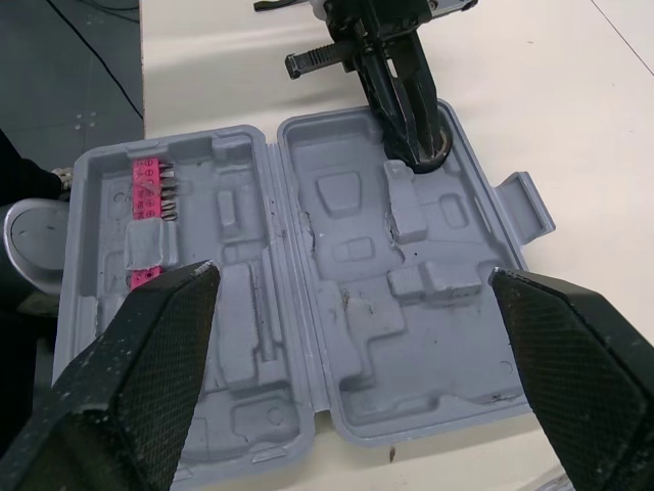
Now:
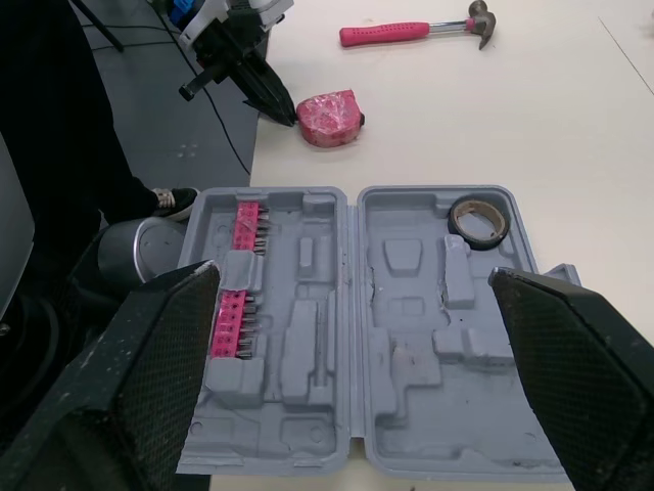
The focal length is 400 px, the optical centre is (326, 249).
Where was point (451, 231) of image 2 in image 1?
[389, 156]
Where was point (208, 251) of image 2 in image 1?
[106, 226]
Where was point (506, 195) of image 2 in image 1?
[444, 108]
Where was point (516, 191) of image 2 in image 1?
[453, 101]
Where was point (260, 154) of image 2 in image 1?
[151, 101]
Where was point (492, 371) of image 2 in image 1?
[457, 304]
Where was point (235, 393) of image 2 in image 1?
hidden
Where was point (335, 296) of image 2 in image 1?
[269, 253]
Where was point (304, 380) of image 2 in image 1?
[248, 358]
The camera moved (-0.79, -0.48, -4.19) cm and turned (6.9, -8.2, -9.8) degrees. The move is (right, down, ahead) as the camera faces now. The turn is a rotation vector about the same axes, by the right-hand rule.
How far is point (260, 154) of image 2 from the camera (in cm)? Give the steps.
In image 1: (151, 101)
Lens distortion: small
Without the rotation = (151, 101) rotated by (-6.9, 8.2, 9.8) degrees = (242, 138)
Disparity in x = 242 - 260 = -18 px
Pixels from centre = 242 - 326 = -84 px
Depth = (focal length * move right - pixels from centre * move ahead) / disparity = (400 * (-0.79) - (-84) * (-4.19)) / (-18) = (-316 - 351.96) / (-18) = -667.96 / (-18) = 37.1 cm
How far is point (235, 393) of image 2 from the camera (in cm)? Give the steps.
In image 1: hidden, so can't triangulate
Estimated depth ~ 23.3 cm
